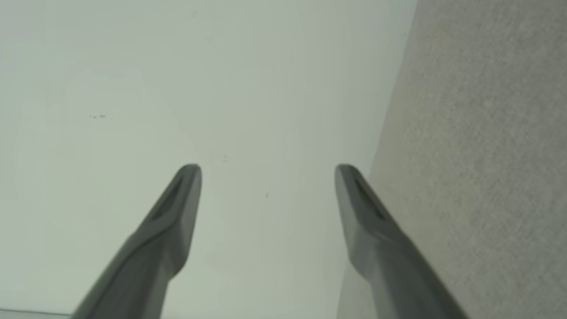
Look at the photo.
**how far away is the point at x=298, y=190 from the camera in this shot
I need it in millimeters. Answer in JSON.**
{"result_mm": 778}

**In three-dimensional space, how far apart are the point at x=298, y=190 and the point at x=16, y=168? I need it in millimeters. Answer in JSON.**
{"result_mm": 655}

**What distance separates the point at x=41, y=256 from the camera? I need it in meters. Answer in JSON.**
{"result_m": 0.940}

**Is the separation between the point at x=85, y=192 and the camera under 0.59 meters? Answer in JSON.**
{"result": false}

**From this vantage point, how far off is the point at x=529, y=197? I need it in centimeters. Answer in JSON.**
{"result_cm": 18.6}

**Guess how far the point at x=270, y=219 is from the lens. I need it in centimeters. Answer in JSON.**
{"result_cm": 83.8}

